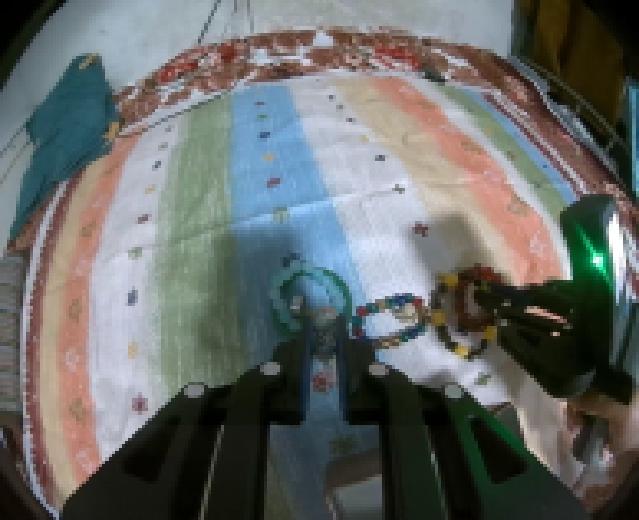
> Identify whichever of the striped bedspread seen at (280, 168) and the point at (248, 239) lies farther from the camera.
striped bedspread seen at (280, 168)
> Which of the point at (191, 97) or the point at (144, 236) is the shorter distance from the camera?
point at (144, 236)
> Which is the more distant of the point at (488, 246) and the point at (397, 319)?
point at (488, 246)
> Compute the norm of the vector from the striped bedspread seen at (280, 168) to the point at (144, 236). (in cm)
19.8
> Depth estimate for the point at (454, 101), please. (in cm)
43.5
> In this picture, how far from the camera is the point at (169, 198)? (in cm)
27.7
